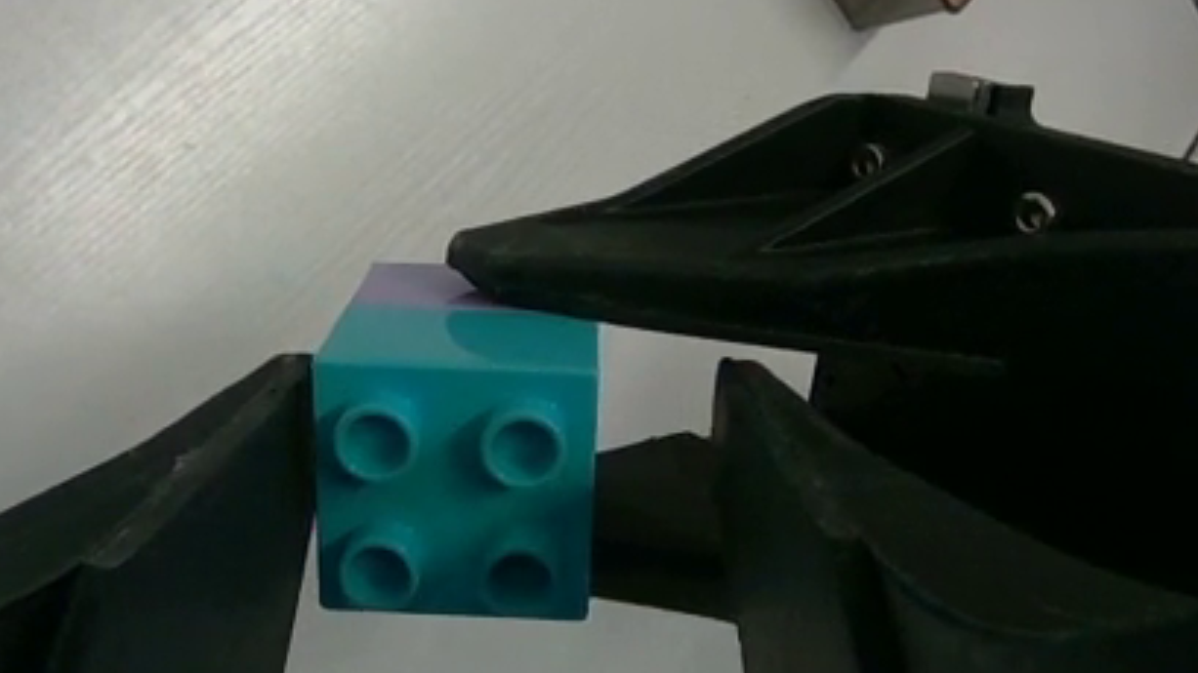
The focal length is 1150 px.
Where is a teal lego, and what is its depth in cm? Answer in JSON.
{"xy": [455, 399], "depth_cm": 12.8}
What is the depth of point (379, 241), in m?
0.439
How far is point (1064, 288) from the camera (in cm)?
13.5
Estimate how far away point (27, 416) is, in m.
0.376
